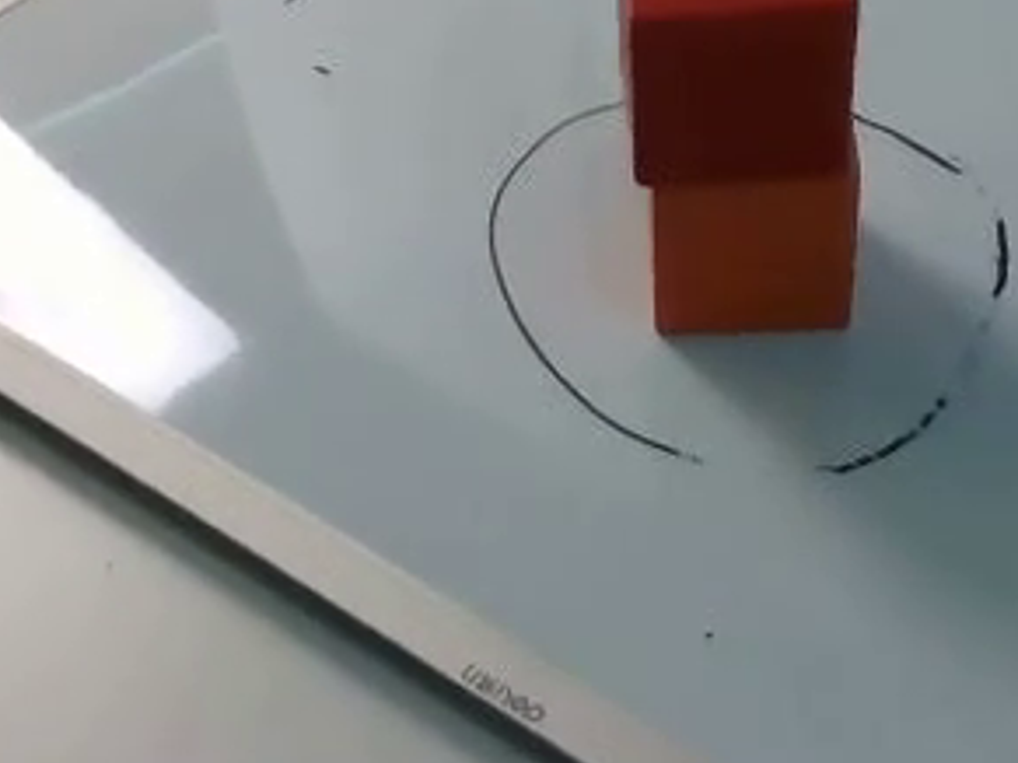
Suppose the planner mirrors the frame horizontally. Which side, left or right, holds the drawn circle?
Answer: Left.
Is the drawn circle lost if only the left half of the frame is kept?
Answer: Yes.
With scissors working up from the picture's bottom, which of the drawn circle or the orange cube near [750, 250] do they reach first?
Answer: The drawn circle.
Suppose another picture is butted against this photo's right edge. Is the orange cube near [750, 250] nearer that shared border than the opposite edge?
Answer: Yes.
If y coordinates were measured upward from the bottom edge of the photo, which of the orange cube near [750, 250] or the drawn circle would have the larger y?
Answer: The orange cube.
